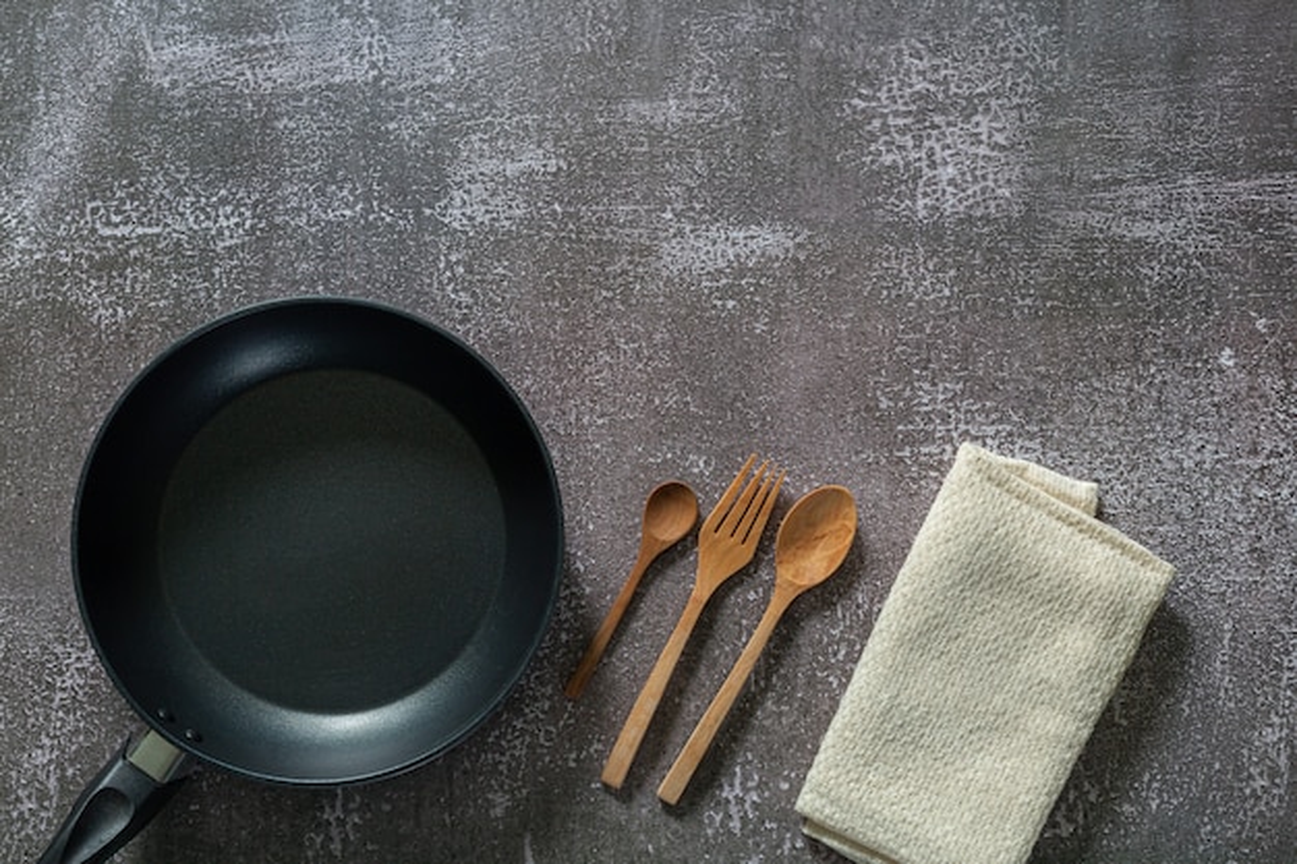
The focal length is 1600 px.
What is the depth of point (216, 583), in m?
0.864
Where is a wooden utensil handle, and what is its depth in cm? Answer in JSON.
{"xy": [722, 703], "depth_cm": 85.7}
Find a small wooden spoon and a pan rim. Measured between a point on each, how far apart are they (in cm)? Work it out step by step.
Small wooden spoon: at (794, 574), depth ≈ 86.6 cm
Pan rim: at (543, 570), depth ≈ 85.5 cm
Difference in the image plane ≈ 13.5 cm
Depth difference = 86.6 − 85.5 = 1.1 cm
Distance = √(difference in the image plane² + depth difference²) = √(13.5² + 1.1²) = 13.5 cm
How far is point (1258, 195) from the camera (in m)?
0.894
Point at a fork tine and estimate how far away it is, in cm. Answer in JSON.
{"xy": [728, 498], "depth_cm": 86.8}
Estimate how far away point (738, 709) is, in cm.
87.1
